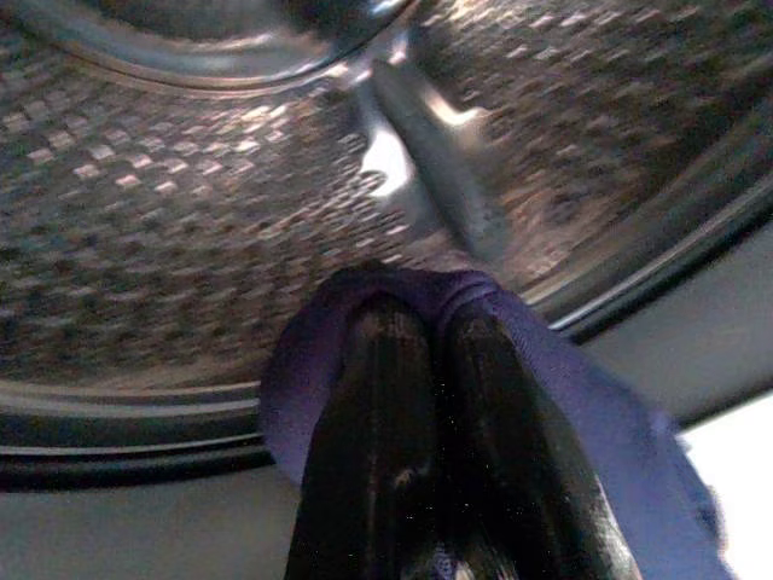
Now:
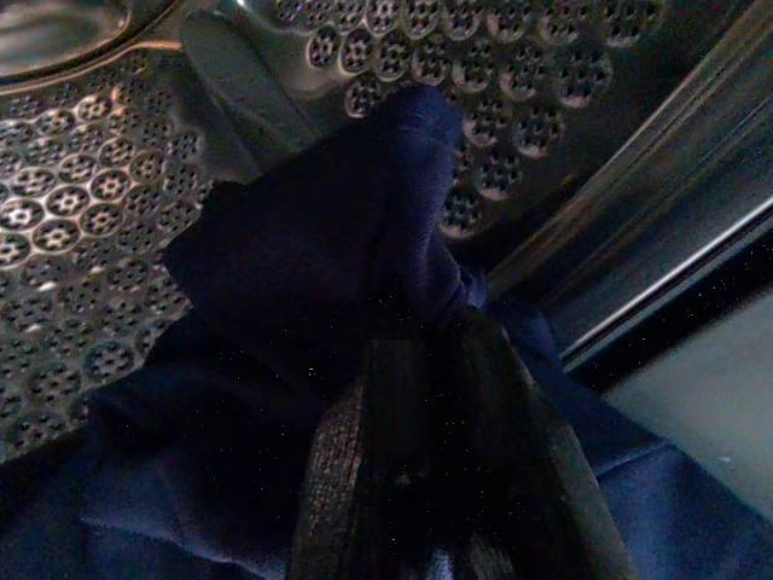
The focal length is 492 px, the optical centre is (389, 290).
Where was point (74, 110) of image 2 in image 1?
[266, 130]
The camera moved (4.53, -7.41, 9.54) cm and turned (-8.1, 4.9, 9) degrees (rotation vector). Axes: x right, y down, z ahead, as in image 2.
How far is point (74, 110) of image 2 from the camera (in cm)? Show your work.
In image 1: (266, 130)
Lens distortion: small
With the camera's turn undone = (266, 130) rotated by (8.1, -4.9, -9) degrees = (180, 70)
Shift in x = 180 − 74 = 106 px
Pixels from centre = 180 − 389 = -209 px
Depth = (focal length × move right − pixels from centre × move ahead) / shift = (492 × 4.53 − (-209) × 9.54) / 106 = (2228.76 − (-1993.86)) / 106 = 4222.62 / 106 = 39.8 cm
